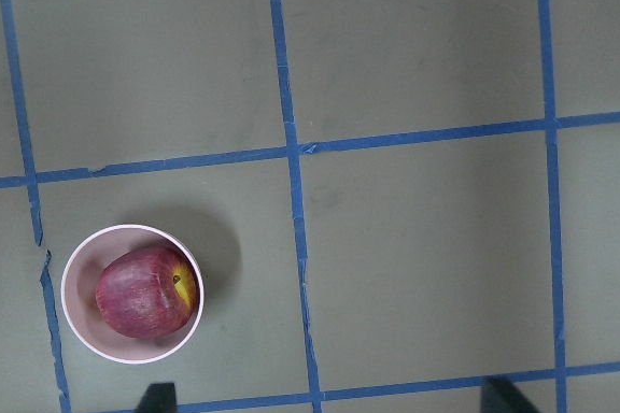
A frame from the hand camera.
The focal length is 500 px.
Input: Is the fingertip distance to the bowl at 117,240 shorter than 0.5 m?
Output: yes
